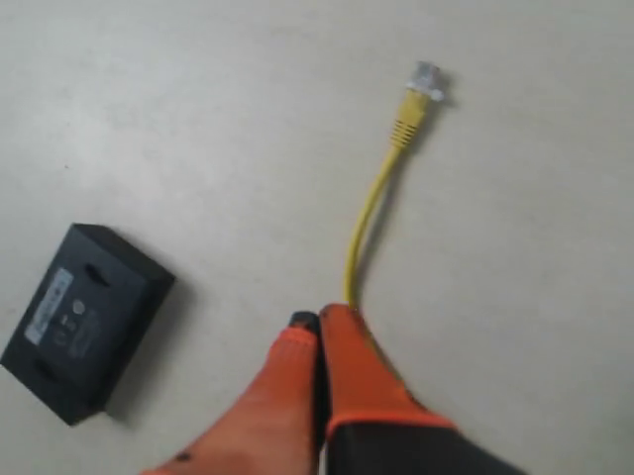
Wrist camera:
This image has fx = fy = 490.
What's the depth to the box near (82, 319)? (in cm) 24.0 cm
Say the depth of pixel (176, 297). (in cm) 25.4 cm
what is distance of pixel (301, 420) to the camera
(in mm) 72 mm
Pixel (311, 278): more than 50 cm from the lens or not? nope
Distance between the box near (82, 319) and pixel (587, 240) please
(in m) 0.234 m
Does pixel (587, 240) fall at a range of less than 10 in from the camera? yep
